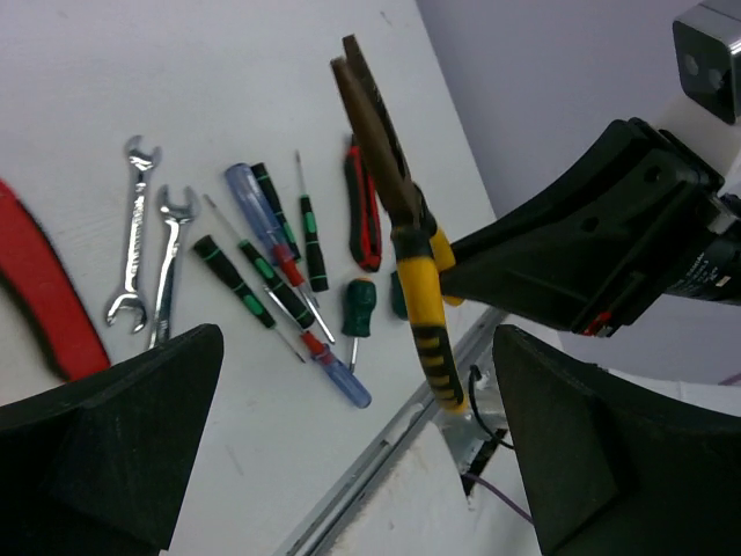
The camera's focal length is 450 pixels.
Operator question: is the red-handled knife at (x=31, y=271) to the gripper's left in this view? Write 1 for yes and 0 for no.
1
What distance lies between the pliers at (x=423, y=249) and the tips of the gripper? Give it in centimeters. Roughly is fine.
It measures 4 cm.
Compute the distance along the gripper's forward axis from the finger tips to the small green stubby screwdriver at (x=359, y=304). Give it in centimeters. Roughly is fine.
Estimated 19 cm.
